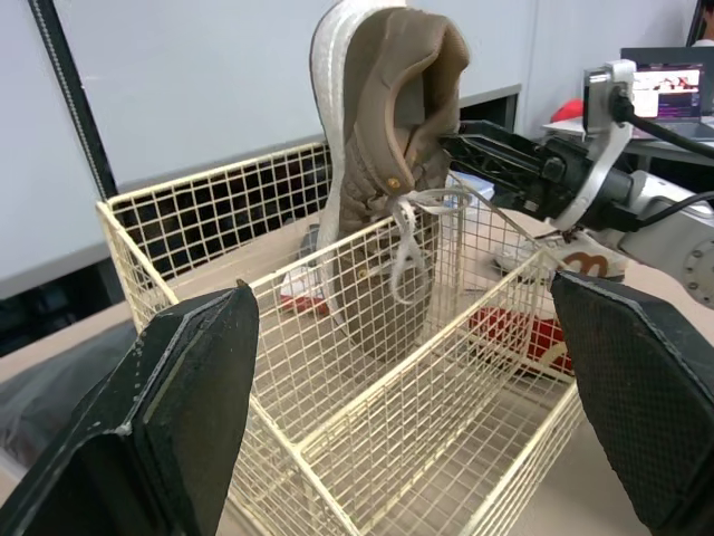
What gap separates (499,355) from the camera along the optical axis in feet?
1.337

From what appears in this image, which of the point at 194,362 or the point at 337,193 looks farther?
the point at 337,193

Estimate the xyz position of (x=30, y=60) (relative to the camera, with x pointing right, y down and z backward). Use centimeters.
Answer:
(-43.4, -26.6, -57.0)

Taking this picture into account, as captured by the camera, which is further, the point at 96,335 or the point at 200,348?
the point at 96,335

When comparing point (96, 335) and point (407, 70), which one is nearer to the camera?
point (407, 70)

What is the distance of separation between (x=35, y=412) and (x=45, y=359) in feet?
0.325

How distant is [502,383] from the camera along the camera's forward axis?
39.3cm

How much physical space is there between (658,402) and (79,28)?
0.777 metres

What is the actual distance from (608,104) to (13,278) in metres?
0.748

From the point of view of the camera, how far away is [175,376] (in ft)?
0.203

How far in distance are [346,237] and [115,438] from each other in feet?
0.770

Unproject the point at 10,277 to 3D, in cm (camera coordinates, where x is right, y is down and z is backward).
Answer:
(-50.0, 2.0, -61.8)

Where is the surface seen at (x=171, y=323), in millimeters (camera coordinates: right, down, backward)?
(-31, 10, -71)

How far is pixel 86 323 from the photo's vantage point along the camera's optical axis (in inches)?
19.83

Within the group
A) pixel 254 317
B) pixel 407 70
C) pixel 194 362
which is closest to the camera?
pixel 194 362

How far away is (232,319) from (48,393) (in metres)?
0.404

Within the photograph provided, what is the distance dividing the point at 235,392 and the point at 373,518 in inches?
10.19

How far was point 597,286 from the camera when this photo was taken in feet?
0.273

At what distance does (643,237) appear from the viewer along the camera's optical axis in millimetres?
294

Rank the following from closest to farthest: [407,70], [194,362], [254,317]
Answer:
[194,362], [254,317], [407,70]

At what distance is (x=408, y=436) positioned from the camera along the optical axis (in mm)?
349

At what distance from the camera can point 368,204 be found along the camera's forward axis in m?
0.296

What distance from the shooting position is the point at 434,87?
286mm
